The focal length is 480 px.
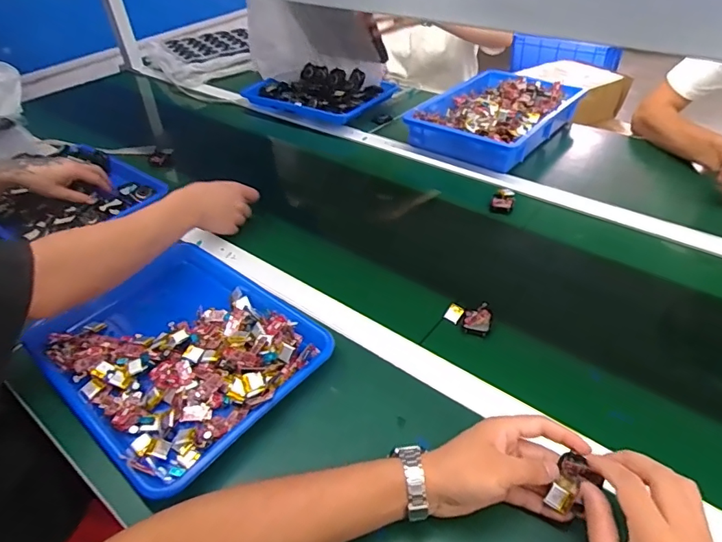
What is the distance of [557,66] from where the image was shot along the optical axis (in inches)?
97.69

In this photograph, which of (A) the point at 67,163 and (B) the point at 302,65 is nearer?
(A) the point at 67,163

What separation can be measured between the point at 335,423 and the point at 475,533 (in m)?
0.19

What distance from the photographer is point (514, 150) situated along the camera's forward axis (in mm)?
832

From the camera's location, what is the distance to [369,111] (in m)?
1.06

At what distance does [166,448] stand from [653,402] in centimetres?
52.6

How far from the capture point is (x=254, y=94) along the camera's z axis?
1.10 m

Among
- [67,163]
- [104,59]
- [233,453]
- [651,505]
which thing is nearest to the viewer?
[651,505]

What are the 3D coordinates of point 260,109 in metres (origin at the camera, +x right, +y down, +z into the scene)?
(-0.230, -0.372, 1.097)

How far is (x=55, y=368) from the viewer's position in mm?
546

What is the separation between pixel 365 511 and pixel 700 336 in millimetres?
1022

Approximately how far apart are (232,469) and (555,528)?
301 mm

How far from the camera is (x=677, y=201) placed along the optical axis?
0.83 meters

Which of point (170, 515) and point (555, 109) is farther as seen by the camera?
point (555, 109)

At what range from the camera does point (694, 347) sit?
1.09m

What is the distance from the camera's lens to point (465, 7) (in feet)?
1.09

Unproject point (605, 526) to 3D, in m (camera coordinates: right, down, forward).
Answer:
(0.180, 0.187, 0.351)

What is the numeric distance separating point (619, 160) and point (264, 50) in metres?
0.85

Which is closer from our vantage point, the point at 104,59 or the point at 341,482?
the point at 341,482

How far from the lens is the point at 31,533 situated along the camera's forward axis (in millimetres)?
645

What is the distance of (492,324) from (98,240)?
48.3 centimetres

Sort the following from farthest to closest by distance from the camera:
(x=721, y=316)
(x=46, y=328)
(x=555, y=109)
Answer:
(x=721, y=316) > (x=555, y=109) > (x=46, y=328)

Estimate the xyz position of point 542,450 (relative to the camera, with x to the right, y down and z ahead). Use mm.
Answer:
(162, 161, 427)
